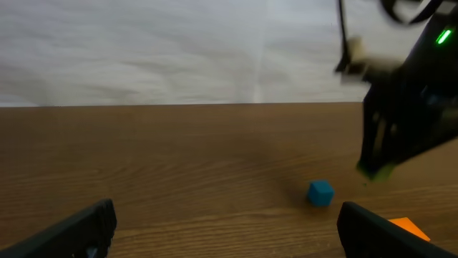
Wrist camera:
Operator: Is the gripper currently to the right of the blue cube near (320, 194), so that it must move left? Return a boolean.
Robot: false
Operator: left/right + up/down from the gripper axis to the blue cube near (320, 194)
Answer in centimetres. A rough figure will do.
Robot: right by 13cm / down by 16cm
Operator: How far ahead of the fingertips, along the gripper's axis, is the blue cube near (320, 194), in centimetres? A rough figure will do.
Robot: 20cm
